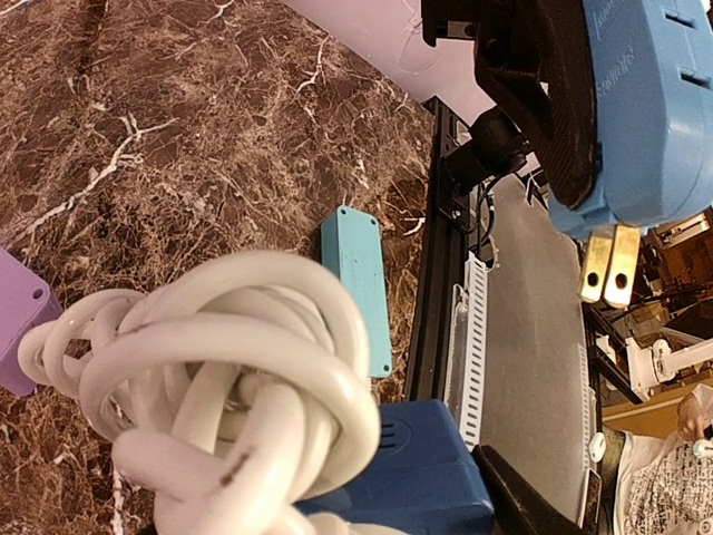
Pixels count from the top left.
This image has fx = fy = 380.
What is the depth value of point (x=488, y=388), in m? Roughly 0.436 metres from the viewpoint.
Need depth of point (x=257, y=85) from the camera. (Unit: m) Roughly 0.400 metres from the viewpoint.
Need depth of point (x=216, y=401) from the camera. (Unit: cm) 6.4 centimetres.
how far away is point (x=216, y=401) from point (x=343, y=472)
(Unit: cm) 2.7 centimetres
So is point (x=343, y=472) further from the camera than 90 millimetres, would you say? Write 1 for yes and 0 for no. 0
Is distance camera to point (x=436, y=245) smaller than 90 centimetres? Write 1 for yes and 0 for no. 1
